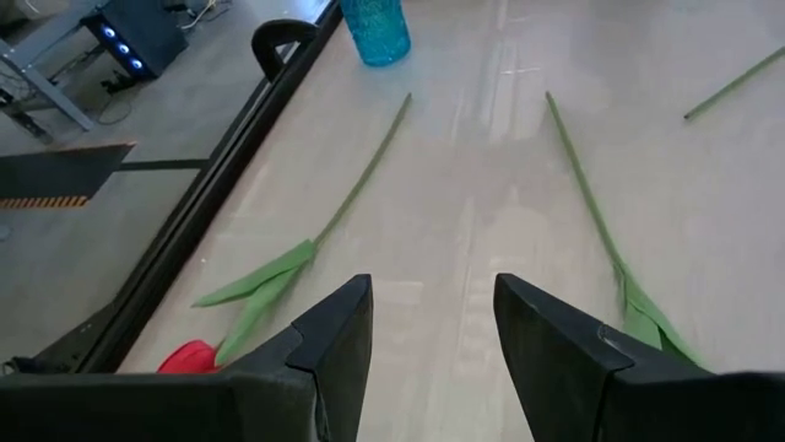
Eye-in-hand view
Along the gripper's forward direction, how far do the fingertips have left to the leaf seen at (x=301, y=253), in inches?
7.3
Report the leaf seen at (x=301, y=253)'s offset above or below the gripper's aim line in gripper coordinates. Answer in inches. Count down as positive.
2.8
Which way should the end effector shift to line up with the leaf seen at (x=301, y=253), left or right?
left
